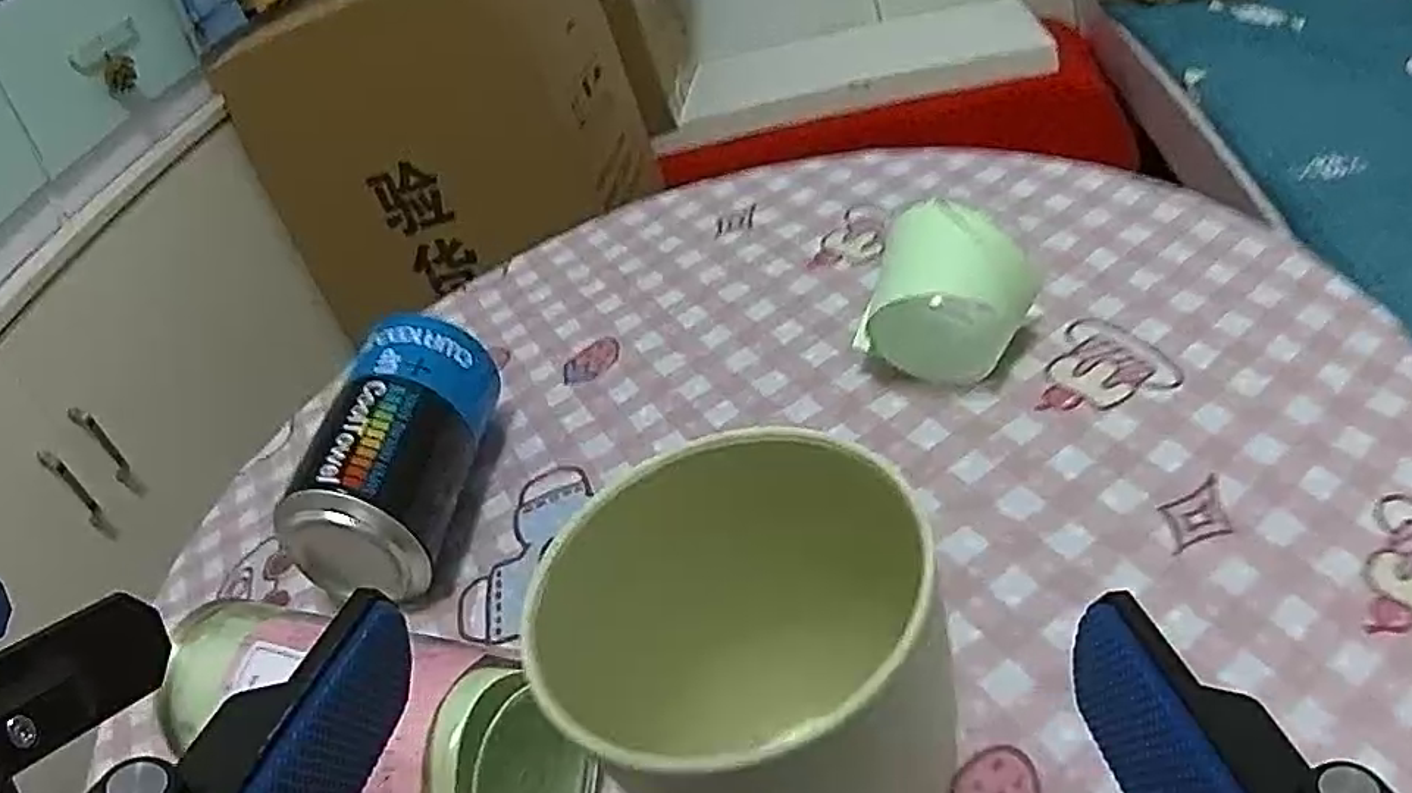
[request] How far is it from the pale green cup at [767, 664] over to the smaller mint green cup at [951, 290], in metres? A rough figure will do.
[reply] 0.15 metres
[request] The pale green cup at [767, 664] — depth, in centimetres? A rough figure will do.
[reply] 21 centimetres
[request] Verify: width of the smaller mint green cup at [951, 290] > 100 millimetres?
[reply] no
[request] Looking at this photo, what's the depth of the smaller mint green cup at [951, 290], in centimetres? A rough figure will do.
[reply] 31 centimetres
